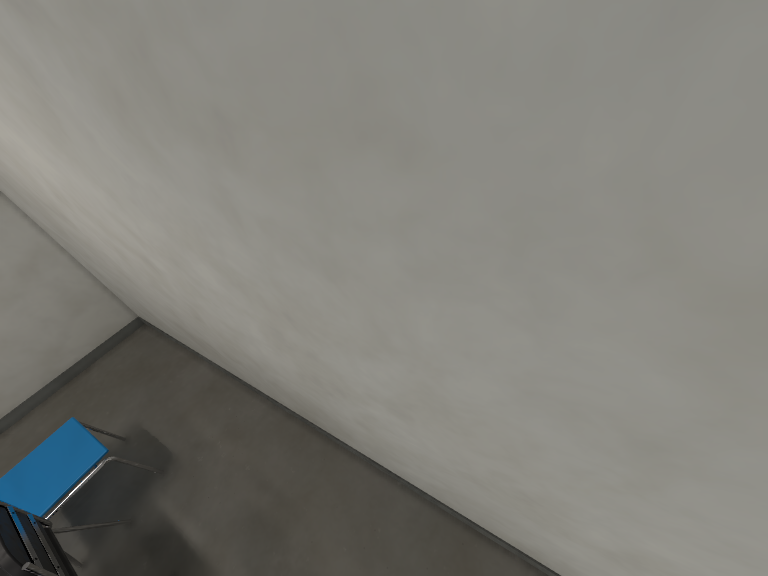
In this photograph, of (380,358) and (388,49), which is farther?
(380,358)

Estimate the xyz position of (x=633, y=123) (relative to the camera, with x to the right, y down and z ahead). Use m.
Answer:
(0.192, -0.127, 0.232)

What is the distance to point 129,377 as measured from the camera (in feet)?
8.439

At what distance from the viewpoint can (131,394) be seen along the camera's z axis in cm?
244.8

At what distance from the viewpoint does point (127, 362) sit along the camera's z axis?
8.837 ft

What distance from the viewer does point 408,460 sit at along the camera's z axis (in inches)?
52.79

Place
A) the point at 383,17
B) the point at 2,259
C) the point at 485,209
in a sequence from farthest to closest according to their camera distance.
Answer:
the point at 2,259 → the point at 485,209 → the point at 383,17

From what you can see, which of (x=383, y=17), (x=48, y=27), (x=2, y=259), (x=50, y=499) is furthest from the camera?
(x=2, y=259)

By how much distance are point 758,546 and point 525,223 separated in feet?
2.329

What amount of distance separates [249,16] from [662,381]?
65.0 cm

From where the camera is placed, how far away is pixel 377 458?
167.7 cm

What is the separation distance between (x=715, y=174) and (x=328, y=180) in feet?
1.304

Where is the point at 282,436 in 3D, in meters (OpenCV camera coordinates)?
(-0.690, 1.010, 2.047)

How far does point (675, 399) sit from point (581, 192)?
318mm

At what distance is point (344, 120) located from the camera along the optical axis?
35.7 cm

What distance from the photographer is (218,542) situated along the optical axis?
167.9 centimetres

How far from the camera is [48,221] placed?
74.64 inches

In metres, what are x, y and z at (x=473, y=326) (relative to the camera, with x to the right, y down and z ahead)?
(0.146, 0.063, 0.492)

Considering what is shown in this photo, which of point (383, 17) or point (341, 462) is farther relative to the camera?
point (341, 462)

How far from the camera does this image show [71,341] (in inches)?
101.34

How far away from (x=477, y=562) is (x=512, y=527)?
1.559 ft

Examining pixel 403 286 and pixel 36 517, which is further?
pixel 36 517

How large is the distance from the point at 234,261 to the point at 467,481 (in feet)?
3.580
